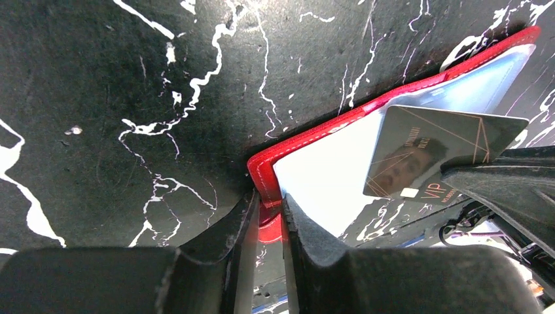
The spot at pixel <402, 87> is how far from the camera (inches)? Number only.
5.1

the depth at the spot at pixel <436, 189> (inches)? Number only.
6.5

If I drew a straight line from the spot at pixel <109, 45> to the spot at pixel <40, 214>, how long would it be (inches)? Number only.
2.9

Nearer to camera: the spot at pixel <230, 133>, or the spot at pixel <109, 45>?
spot at pixel <109, 45>

Which is nearer to the camera, would you say: the spot at pixel <40, 214> or the spot at pixel <531, 172>?
spot at pixel <40, 214>

Estimate, in the real 3D scene, the distance from the spot at pixel <402, 87> to the spot at pixel <64, 133>. In inches, please. Number only.
5.3

the depth at the spot at pixel <64, 133> (inches)? Number only.
3.3

